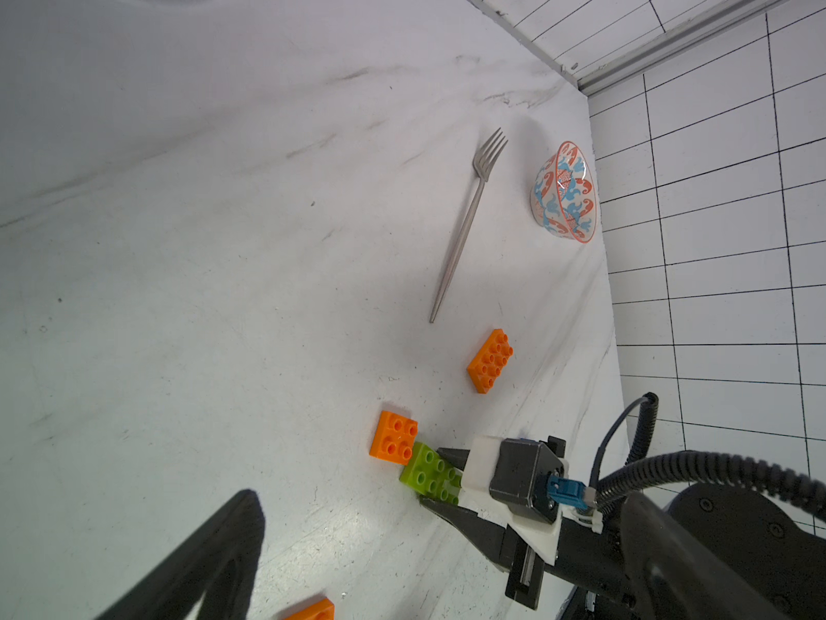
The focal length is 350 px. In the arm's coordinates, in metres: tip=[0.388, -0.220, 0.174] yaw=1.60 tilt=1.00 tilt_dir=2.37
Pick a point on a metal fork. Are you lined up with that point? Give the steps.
Metal fork: at (460, 236)
Going straight down, the gripper lands at: (241, 438)
Gap right in the image: about 0.182 m
Gap up in the image: about 0.158 m
Image right, in the arm's axes = (cos(yaw), sin(yaw)) = (cos(1.60), sin(1.60)) = (-0.029, 1.000)
Image up, in the arm's axes = (-sin(yaw), cos(yaw)) = (-1.000, -0.029)
Move = gap right * image right + gap up * image up = 0.182 * (-0.029, 1.000) + 0.158 * (-1.000, -0.029) = (-0.163, 0.177) m
Goal = tip + move = (0.388, -0.220) + (-0.163, 0.177) = (0.225, -0.043) m
Length of the move = sqrt((-0.163)^2 + 0.177^2) = 0.241 m
Lined up (within 0.02 m)? 0.241 >= 0.02, so no
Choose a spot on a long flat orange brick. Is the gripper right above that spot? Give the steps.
Long flat orange brick: at (490, 360)
Going straight down, the gripper lands at: (241, 438)
Gap right in the image: about 0.221 m
Gap up in the image: about 0.043 m
Image right, in the arm's axes = (cos(yaw), sin(yaw)) = (cos(1.60), sin(1.60)) = (-0.029, 1.000)
Image up, in the arm's axes = (-sin(yaw), cos(yaw)) = (-1.000, -0.029)
Move = gap right * image right + gap up * image up = 0.221 * (-0.029, 1.000) + 0.043 * (-1.000, -0.029) = (-0.049, 0.220) m
Goal = tip + move = (0.388, -0.220) + (-0.049, 0.220) = (0.339, 0.000) m
Length of the move = sqrt((-0.049)^2 + 0.220^2) = 0.225 m
Lined up (within 0.02 m)? 0.225 >= 0.02, so no
